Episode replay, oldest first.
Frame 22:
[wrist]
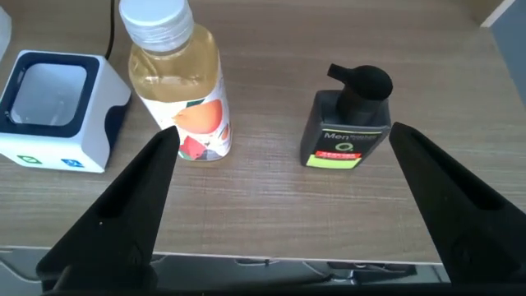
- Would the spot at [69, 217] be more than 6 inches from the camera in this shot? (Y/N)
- Y
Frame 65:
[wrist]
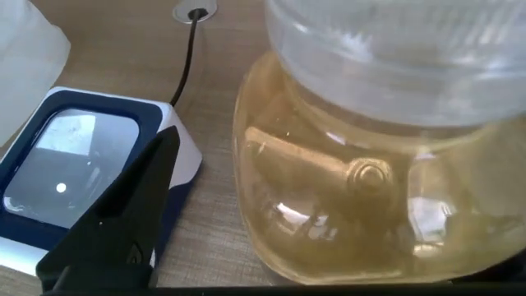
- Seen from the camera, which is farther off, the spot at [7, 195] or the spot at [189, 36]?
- The spot at [189, 36]
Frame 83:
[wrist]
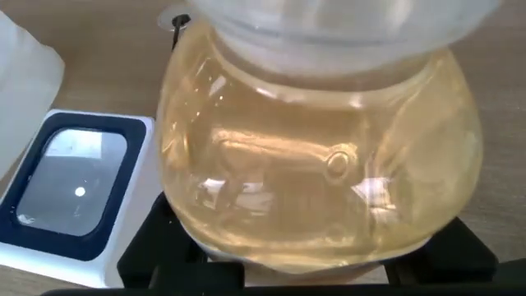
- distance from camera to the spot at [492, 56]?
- 8.8 inches
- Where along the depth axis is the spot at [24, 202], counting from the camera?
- 7.1 inches
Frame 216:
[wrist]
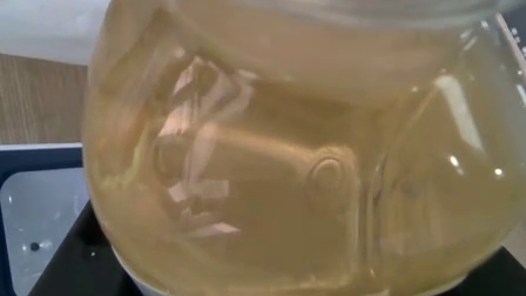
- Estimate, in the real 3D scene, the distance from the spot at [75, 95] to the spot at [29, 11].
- 2.4 inches
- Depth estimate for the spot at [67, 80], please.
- 9.9 inches
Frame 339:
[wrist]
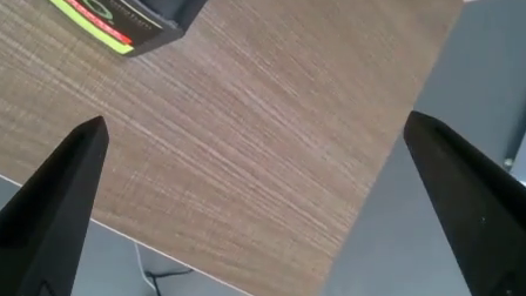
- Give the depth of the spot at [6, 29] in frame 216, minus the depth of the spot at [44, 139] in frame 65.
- 2.0 inches
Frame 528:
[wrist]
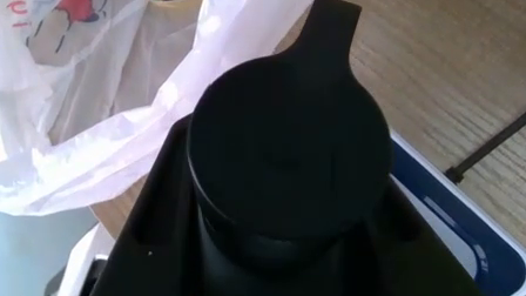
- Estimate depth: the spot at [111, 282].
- 2.8 inches
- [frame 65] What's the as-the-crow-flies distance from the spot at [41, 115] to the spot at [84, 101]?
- 1.3 inches
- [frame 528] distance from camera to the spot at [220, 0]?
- 8.4 inches
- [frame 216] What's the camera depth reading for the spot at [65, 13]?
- 9.2 inches
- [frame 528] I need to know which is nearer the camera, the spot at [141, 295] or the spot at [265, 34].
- The spot at [141, 295]
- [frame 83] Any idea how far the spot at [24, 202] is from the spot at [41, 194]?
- 0.5 inches
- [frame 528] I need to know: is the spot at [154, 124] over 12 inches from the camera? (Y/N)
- N
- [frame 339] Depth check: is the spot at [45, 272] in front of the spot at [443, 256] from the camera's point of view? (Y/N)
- Y
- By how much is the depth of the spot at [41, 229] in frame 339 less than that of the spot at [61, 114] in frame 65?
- 4.1 inches
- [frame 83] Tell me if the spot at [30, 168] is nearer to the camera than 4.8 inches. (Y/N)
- N
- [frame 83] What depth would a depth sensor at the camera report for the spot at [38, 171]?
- 7.4 inches
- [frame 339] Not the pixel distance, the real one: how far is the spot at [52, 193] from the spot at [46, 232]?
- 0.5 inches
